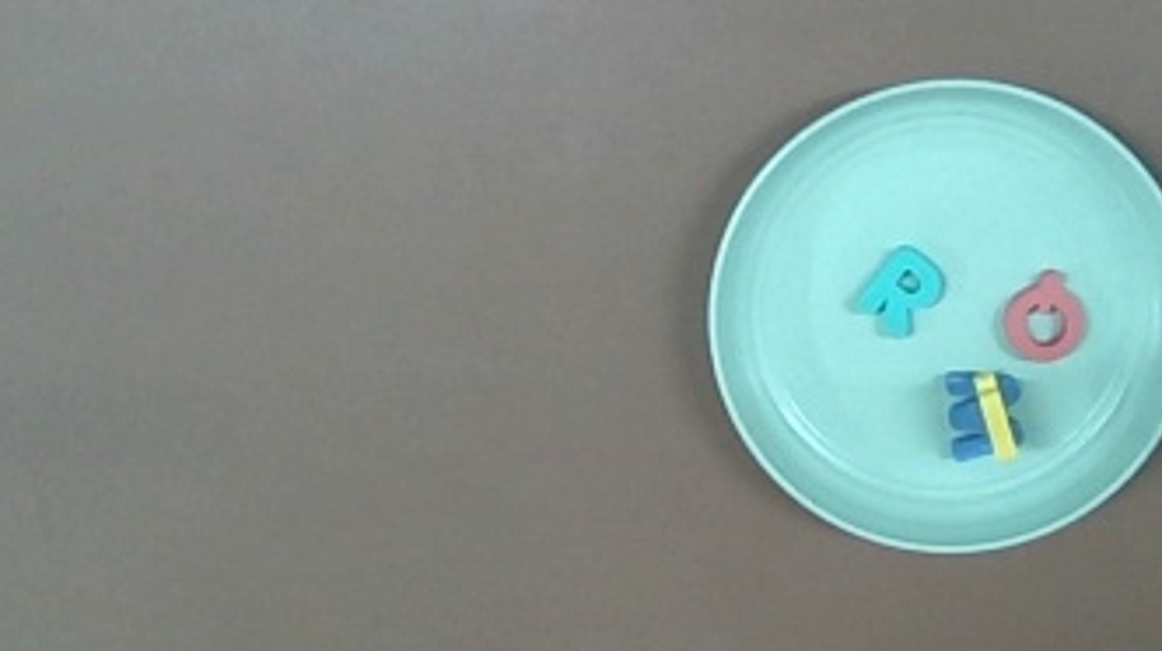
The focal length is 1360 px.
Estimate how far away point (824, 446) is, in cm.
59.0
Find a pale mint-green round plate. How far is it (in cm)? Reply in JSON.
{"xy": [1002, 183], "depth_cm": 56.8}
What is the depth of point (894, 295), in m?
0.574
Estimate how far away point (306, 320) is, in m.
0.602
